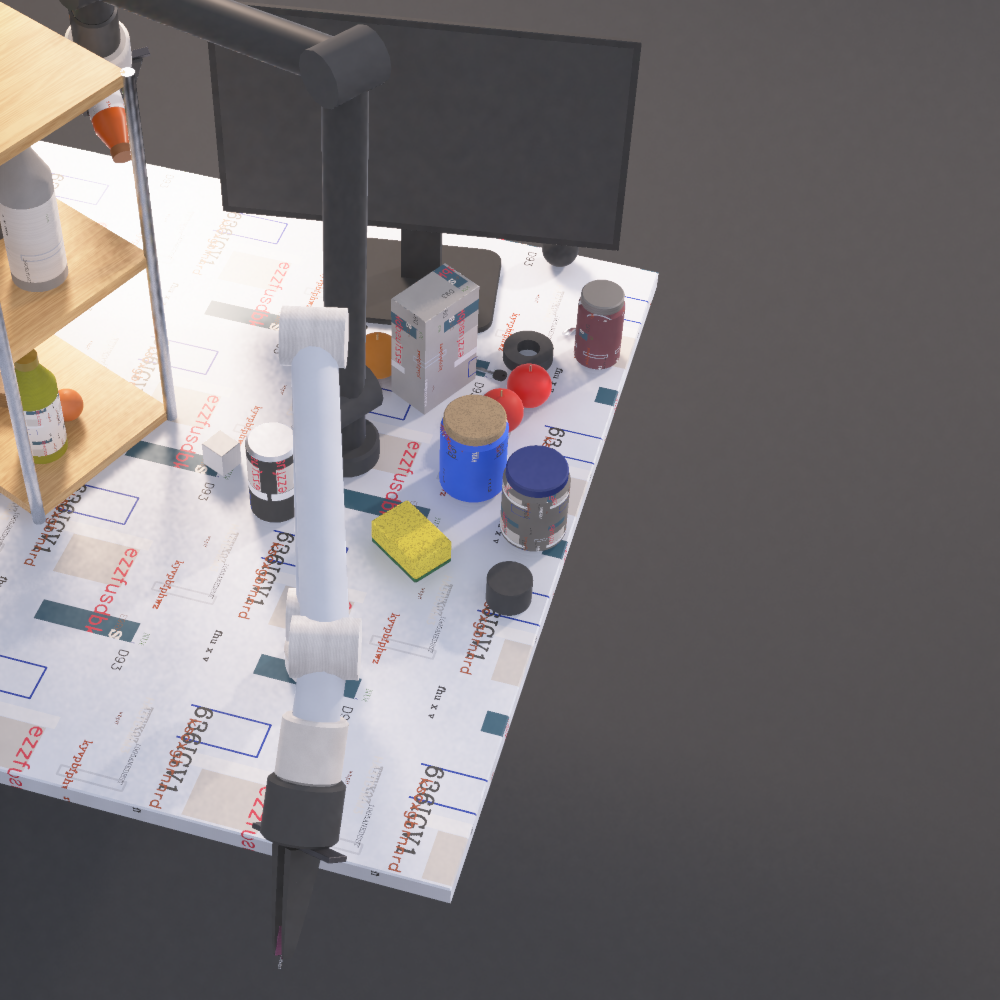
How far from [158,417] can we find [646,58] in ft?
6.56

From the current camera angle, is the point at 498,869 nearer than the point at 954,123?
Yes

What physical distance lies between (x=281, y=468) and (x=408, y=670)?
0.29 meters

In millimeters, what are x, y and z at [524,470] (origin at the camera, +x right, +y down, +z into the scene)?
(30, -36, 2352)

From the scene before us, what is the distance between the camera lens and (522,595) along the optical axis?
232.6 cm

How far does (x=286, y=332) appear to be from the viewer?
6.526 feet

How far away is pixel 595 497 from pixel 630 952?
34.05 inches

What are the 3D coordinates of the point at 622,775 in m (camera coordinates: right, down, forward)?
(0.187, 0.420, 2.952)

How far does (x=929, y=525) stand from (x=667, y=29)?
4.824 feet

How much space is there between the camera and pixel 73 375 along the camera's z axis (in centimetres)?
257.0

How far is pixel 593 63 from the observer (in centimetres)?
241.6

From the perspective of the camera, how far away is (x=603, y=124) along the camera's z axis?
2.48m

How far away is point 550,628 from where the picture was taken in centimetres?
313.4

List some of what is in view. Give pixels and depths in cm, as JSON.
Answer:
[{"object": "monitor", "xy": [443, 143], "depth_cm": 253.4}, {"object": "cylinder", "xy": [509, 588], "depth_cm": 232.9}]

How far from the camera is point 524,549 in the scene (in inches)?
94.89

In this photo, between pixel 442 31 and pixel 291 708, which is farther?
pixel 442 31

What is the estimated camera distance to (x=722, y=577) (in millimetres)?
3219

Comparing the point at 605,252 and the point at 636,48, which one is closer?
the point at 636,48
